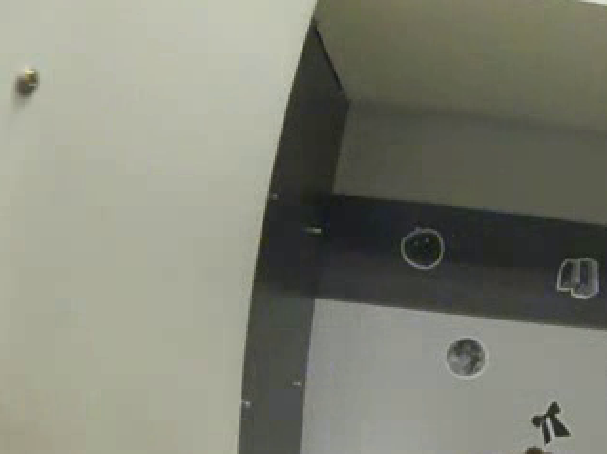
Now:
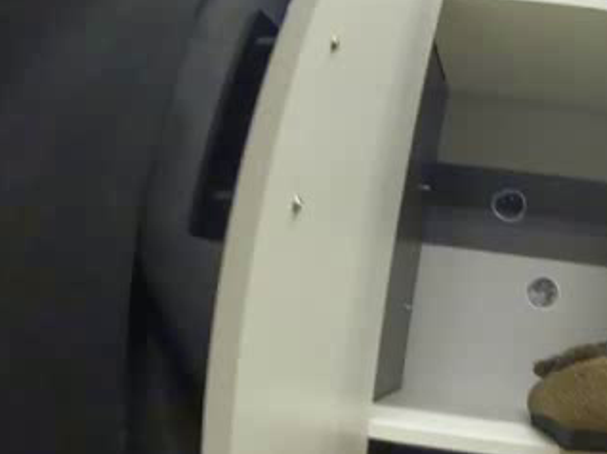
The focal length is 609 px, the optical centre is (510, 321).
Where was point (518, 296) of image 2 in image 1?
[435, 362]
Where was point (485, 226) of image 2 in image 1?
[394, 275]
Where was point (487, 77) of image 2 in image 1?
[400, 85]
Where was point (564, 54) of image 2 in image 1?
[494, 56]
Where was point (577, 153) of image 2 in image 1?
[509, 180]
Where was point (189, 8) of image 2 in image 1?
hidden
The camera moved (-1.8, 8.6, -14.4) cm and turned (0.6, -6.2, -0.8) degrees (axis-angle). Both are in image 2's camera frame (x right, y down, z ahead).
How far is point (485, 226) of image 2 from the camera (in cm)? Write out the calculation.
In image 1: (394, 275)
Lens distortion: too large to triangulate
Depth by eye ~ 75.3 cm
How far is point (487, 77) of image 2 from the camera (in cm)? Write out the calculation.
In image 1: (400, 85)
Lens distortion: too large to triangulate
Depth by eye ~ 69.5 cm
